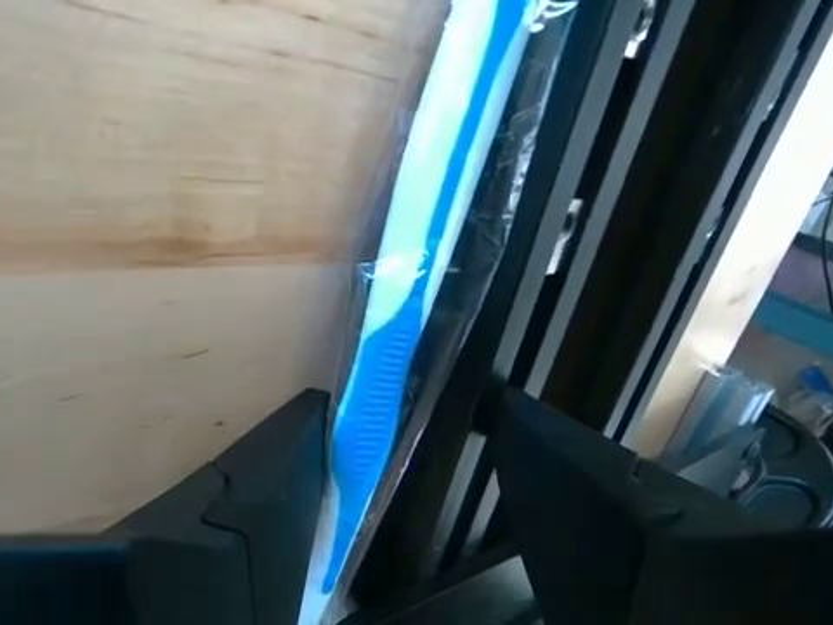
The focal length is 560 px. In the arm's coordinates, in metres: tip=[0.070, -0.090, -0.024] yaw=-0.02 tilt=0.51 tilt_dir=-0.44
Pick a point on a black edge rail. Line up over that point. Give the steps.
Black edge rail: at (556, 261)
Where the gripper would land: (412, 406)
Gap right in the picture ≈ 0.026 m
Gap up in the picture ≈ 0.027 m
Picture right, in the arm's axes = (cos(yaw), sin(yaw)) = (cos(-0.02), sin(-0.02)) = (1.000, -0.020)
Picture up, in the arm's axes = (-sin(yaw), cos(yaw)) = (0.020, 1.000)
Move = gap right × picture right + gap up × picture up = 0.026 × (1.000, -0.020) + 0.027 × (0.020, 1.000) = (0.027, 0.026) m
New position = tip + move = (0.070, -0.090) + (0.027, 0.026) = (0.097, -0.064) m
Length of the move = √(0.027² + 0.026²) = 0.037 m
Lined up already (within 0.02 m)? 0.037 ≥ 0.02, so no
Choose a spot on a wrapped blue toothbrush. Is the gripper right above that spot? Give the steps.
Wrapped blue toothbrush: at (391, 349)
Where the gripper would land: (412, 406)
Gap right in the picture ≈ -0.009 m
Gap up in the picture ≈ 0.020 m
Picture right, in the arm's axes = (cos(yaw), sin(yaw)) = (cos(-0.02), sin(-0.02)) = (1.000, -0.020)
Picture up, in the arm's axes = (-sin(yaw), cos(yaw)) = (0.020, 1.000)
Move = gap right × picture right + gap up × picture up = -0.009 × (1.000, -0.020) + 0.020 × (0.020, 1.000) = (-0.009, 0.020) m
New position = tip + move = (0.070, -0.090) + (-0.009, 0.020) = (0.061, -0.070) m
Length of the move = √((-0.009)² + 0.020²) = 0.022 m
Lined up (within 0.02 m)? 0.022 ≥ 0.02, so no
